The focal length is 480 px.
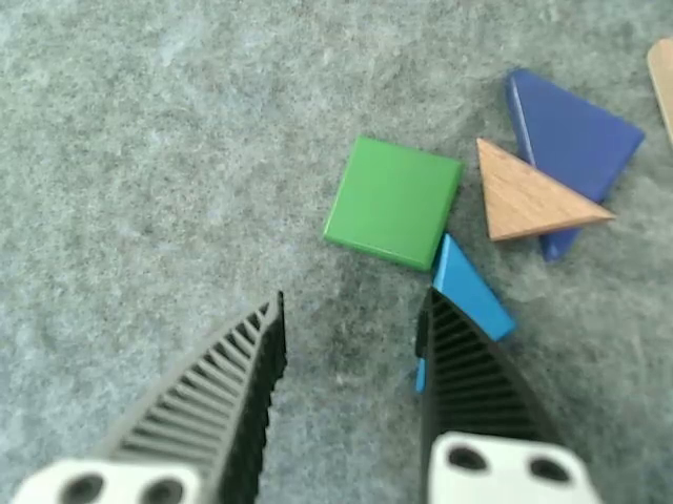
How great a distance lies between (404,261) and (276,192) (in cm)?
4.5

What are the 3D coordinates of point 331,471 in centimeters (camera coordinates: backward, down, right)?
(-13.1, 6.2, 0.2)

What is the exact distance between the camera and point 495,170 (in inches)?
5.25

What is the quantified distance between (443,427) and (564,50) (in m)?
0.127

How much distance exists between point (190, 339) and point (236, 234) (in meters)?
0.034

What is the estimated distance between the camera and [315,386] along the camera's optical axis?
13.6 cm

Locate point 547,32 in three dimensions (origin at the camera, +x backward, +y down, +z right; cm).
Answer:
(-15.1, -6.8, 7.0)

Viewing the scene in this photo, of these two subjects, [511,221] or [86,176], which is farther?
[86,176]

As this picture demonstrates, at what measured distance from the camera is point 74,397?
140mm

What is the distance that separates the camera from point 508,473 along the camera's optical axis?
0.228 ft

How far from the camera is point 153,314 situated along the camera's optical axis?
143 mm

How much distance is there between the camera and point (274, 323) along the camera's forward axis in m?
0.112

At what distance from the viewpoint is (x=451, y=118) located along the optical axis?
0.149 meters

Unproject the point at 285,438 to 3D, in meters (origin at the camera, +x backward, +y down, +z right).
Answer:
(-0.134, 0.054, -0.011)

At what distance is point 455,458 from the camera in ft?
0.242

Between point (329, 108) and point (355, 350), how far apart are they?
0.076 meters

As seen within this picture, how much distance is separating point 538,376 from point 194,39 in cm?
15.0

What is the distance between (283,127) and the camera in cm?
15.2

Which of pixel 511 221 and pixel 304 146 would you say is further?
pixel 304 146

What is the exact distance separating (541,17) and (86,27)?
0.151 meters

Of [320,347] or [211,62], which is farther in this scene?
[211,62]
